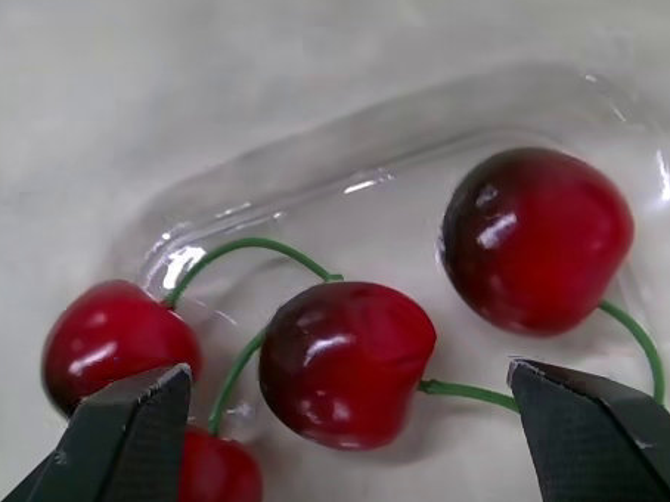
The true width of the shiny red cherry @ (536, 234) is 0.031m.
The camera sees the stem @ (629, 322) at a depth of 0.114m.
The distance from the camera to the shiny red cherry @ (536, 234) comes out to 0.097m.
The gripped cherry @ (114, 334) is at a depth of 0.110m.
